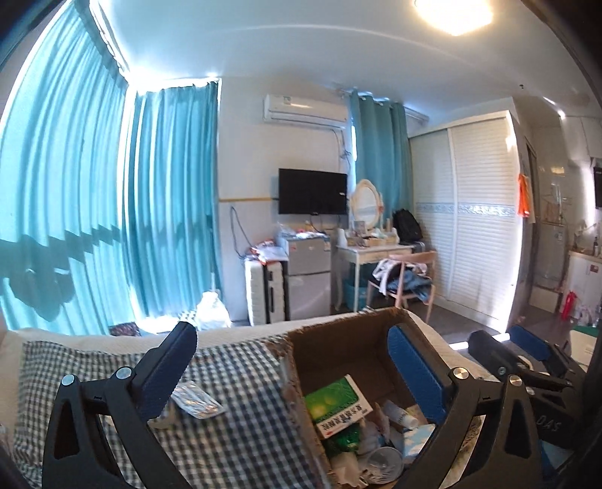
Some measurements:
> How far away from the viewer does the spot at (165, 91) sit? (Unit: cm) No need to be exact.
Depth: 165cm.
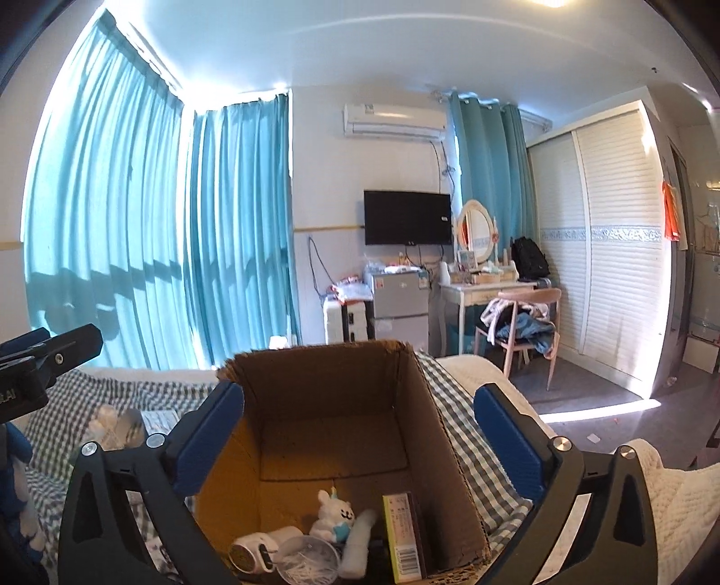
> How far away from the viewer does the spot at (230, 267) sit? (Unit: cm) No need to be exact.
Depth: 210cm.
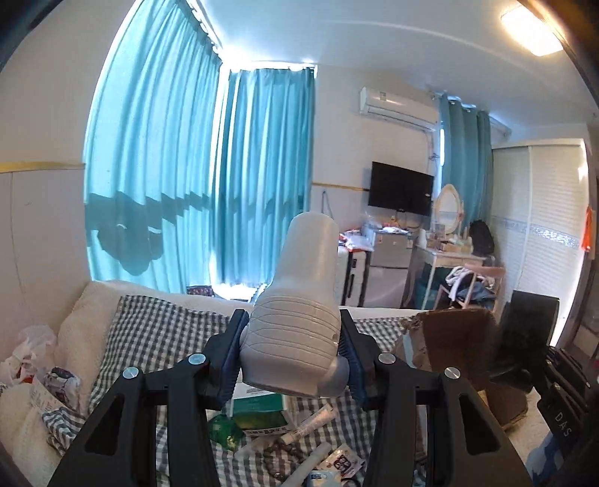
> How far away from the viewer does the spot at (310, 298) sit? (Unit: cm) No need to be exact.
Depth: 9cm.
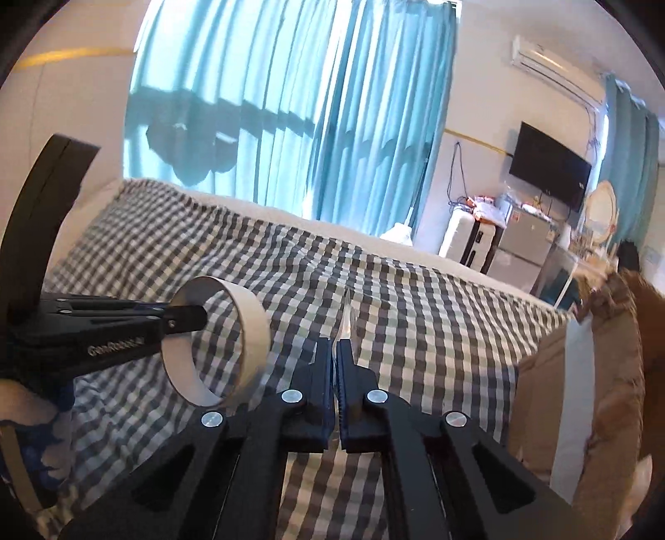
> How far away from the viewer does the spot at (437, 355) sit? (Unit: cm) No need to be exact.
Depth: 19cm.
